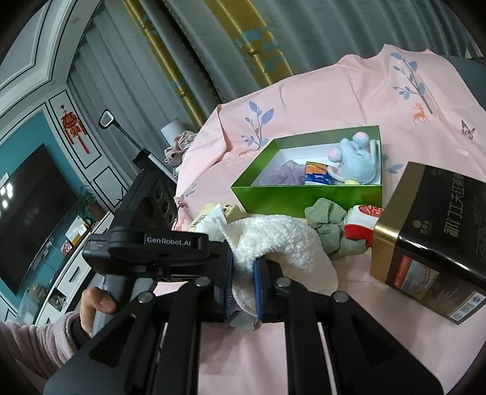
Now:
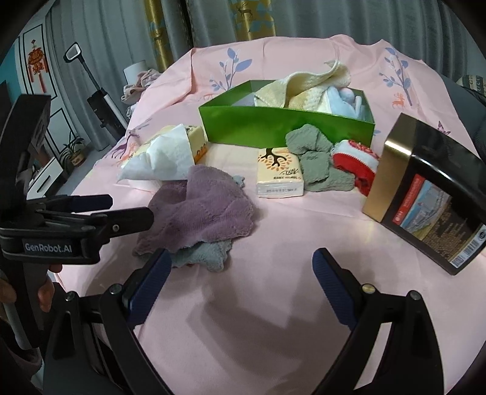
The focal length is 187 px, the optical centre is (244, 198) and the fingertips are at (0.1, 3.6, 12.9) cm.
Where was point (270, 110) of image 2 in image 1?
[289, 187]
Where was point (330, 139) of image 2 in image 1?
[343, 207]
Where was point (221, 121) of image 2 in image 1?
[252, 195]
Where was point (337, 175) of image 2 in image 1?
[348, 244]
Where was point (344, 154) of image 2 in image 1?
[353, 224]
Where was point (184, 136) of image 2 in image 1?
[223, 219]
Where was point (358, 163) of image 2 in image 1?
[367, 230]
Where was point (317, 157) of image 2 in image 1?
[330, 231]
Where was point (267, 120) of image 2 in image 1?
[290, 192]
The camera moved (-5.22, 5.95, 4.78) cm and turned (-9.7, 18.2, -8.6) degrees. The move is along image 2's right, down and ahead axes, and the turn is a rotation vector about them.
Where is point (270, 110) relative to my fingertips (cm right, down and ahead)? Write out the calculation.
Same point in image 1: (289, 187)
Lens distortion: too large to triangulate
Depth ≈ 22.9 cm
Right of the camera ≈ 3.5 cm
Down from the camera ≈ -11.9 cm
Offset = (right, down, depth) - fingertips = (3.5, -11.9, 22.9) - (0.1, 3.6, 12.9) = (3.4, -15.5, 10.0) cm
If I closed now, would that point be between the fingertips? no
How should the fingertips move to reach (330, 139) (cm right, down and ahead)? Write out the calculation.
Same point in image 1: (343, 207)
Lens distortion: large, but it mostly cancels out here
Without the rotation = (343, 207) rotated by (9.7, -18.2, 8.6) degrees = (276, 185)
Shift in x = 276 - 330 = -54 px
Pixels from centre = 276 - 244 = 32 px
Depth = (focal length * move right - pixels from centre * move ahead) / shift = (187 * (-5.22) - 32 * 4.78) / (-54) = (-976.14 - 152.96) / (-54) = -1129.1 / (-54) = 20.9 cm
Right of the camera ≈ 10.8 cm
Down from the camera ≈ -7.4 cm
Offset = (right, down, depth) - fingertips = (10.8, -7.4, 20.9) - (0.1, 3.6, 12.9) = (10.7, -11.0, 8.0) cm
If I closed now, would that point be between the fingertips? no
